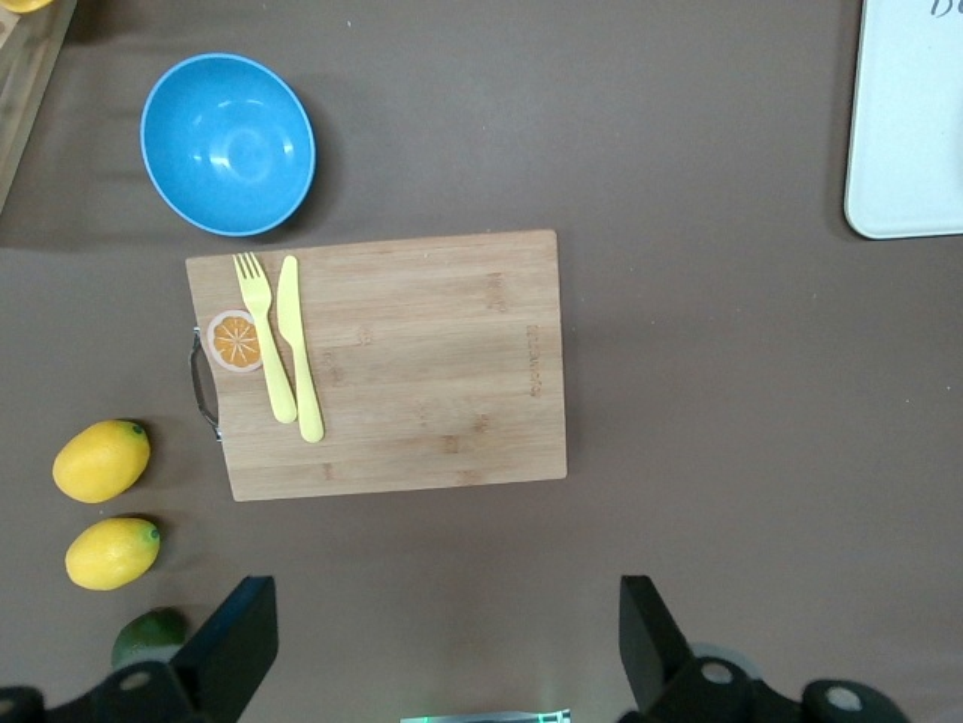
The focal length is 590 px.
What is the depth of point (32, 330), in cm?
53.5
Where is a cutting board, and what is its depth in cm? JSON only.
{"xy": [432, 332], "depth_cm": 53.3}
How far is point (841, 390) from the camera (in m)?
0.57
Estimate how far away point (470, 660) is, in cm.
63.3
